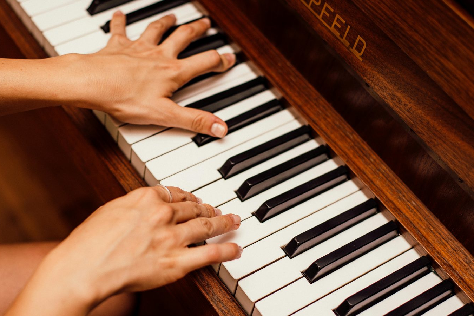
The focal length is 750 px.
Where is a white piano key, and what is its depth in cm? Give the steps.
Location: (324, 284)
Endpoints: (254, 313), (408, 244)
Span in pixels = sqrt((408 - 254)^2 + (313 - 244)^2) = 169 px
Physical span ≈ 14.4 cm
Distance from the camera = focal length * physical span / span in pixels = 750 * 14.4 / 169 = 63.9 cm
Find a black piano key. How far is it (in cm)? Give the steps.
Location: (329, 228)
Endpoints: (284, 251), (376, 203)
Span in pixels = sqrt((376 - 284)^2 + (251 - 203)^2) = 104 px
Physical span ≈ 9.2 cm
Distance from the camera = focal length * physical span / span in pixels = 750 * 9.2 / 104 = 66.3 cm
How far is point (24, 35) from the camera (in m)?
0.783
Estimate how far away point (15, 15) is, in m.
0.795
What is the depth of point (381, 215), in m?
0.684
